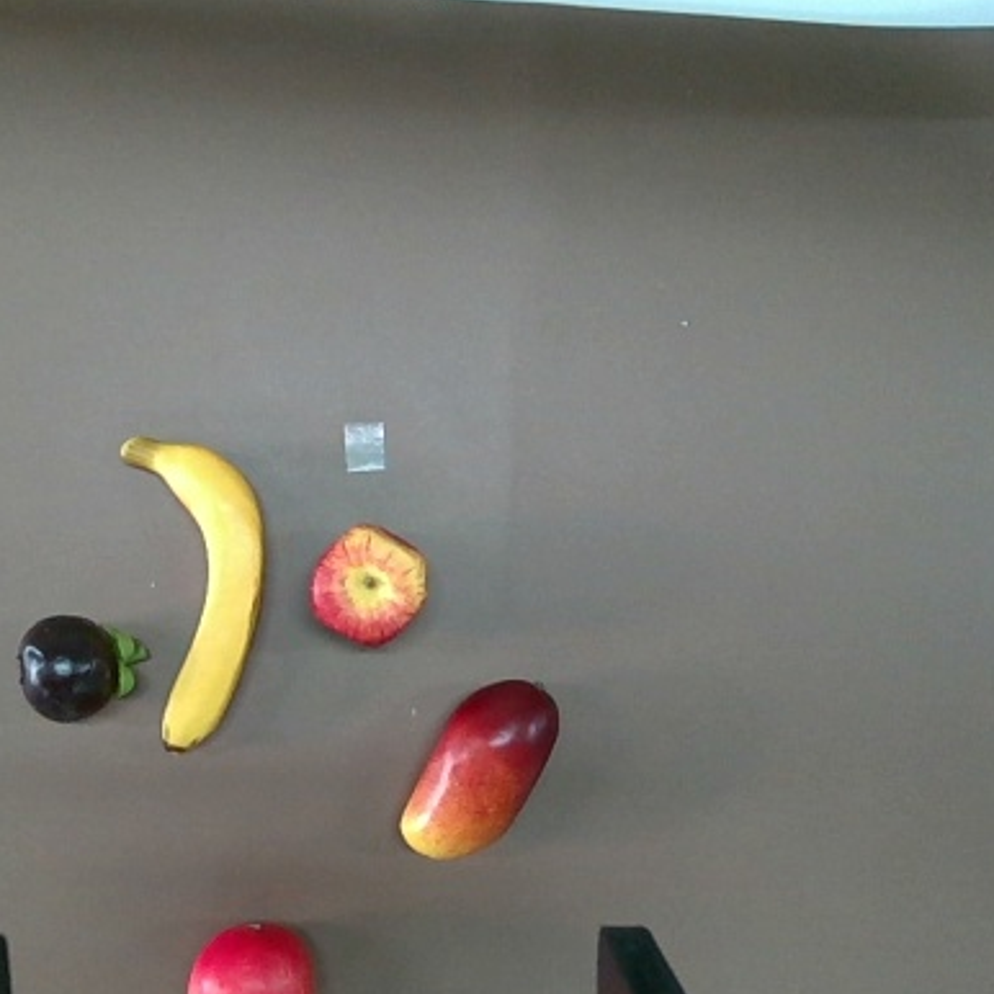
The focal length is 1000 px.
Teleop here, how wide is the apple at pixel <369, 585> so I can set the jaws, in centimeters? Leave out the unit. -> 6.3
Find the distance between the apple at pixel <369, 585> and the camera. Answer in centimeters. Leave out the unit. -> 55.9
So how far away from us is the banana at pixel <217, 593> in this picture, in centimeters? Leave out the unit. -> 59.5
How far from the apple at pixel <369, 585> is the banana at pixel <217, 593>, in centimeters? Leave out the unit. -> 9.7
